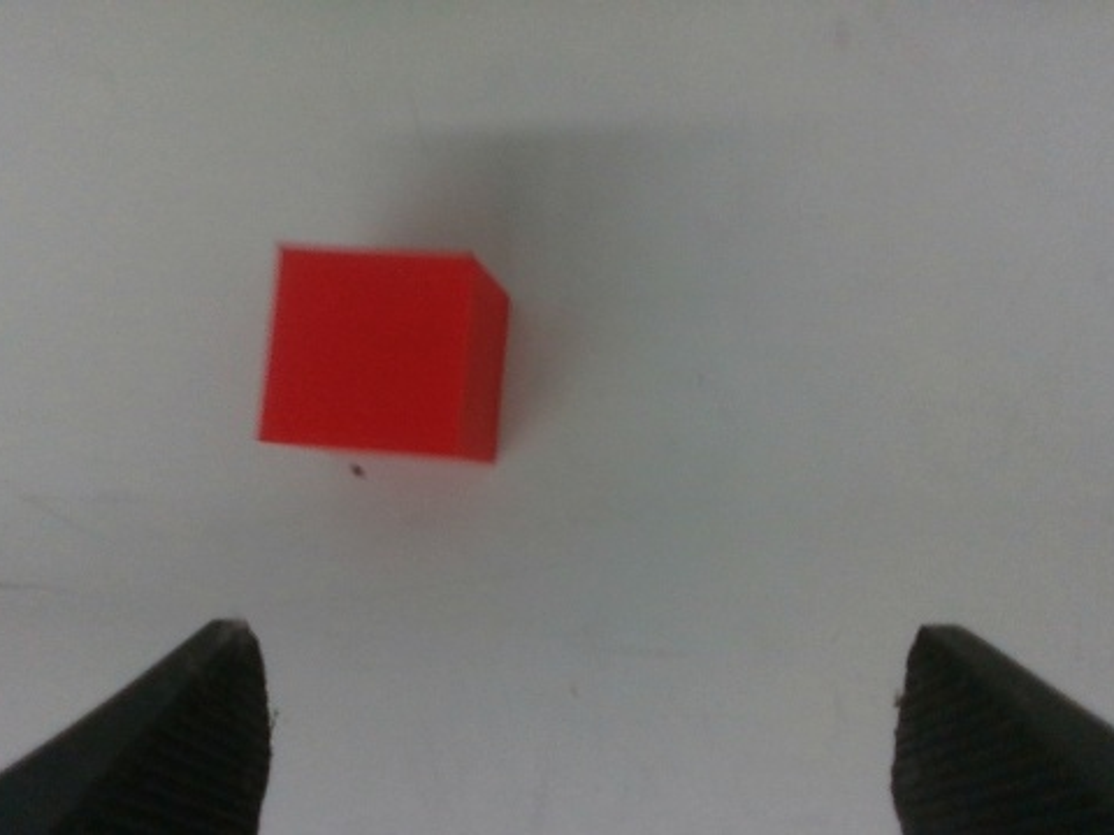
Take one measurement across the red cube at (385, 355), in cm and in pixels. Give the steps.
Physical span ~ 4.8 cm
Opposite edges: (377, 449), (394, 252)
Apparent span = sqrt((394 - 377)**2 + (449 - 252)**2) = 198 px
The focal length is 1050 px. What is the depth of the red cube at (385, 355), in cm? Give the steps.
Depth = focal length * physical span / apparent span = 1050 * 4.8 / 198 = 25.5 cm
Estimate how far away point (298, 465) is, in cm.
30.6
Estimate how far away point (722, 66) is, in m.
0.296
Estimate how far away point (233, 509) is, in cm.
30.7
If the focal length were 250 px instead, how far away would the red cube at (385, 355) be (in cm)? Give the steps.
Depth = focal length * physical span / apparent span = 250 * 4.8 / 198 = 6.1 cm
